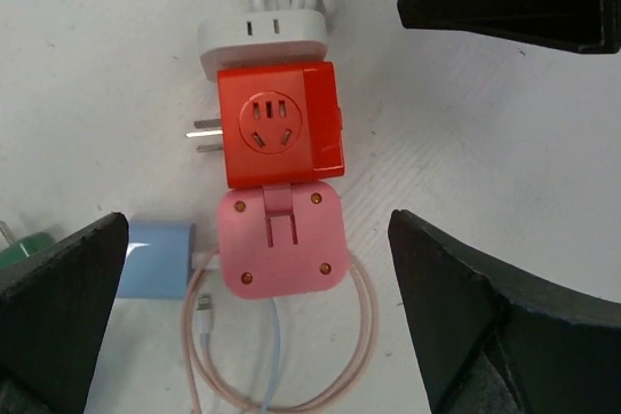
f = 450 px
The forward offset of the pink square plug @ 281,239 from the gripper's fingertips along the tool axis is 3.4 centimeters.
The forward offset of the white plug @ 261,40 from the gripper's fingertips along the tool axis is 9.4 centimeters.
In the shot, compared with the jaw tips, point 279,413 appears lower.
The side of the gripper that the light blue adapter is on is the left.
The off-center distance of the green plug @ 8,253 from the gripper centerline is 14.0 centimeters to the left.
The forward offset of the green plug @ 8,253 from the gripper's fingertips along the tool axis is 3.5 centimeters.
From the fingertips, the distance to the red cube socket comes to 7.8 centimeters.
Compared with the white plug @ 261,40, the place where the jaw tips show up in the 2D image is lower.
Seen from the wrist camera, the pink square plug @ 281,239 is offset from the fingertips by 0.7 centimeters to the right.
